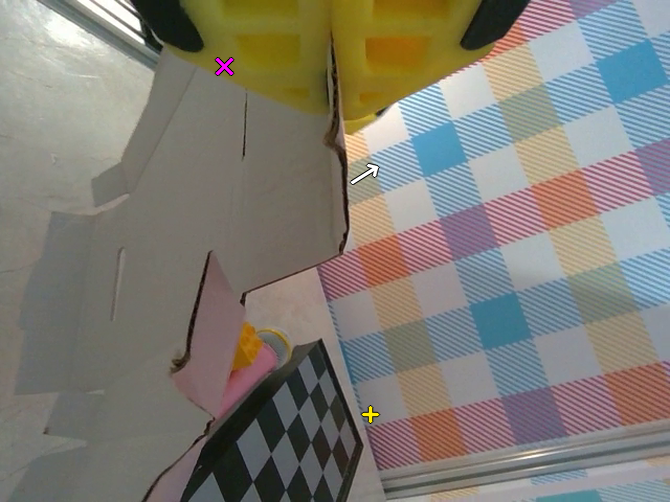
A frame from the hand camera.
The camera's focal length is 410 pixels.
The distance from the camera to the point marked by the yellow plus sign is 0.823 m.
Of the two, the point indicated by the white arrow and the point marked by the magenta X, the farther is the point indicated by the white arrow.
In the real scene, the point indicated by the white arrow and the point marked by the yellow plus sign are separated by 0.501 m, point to point.
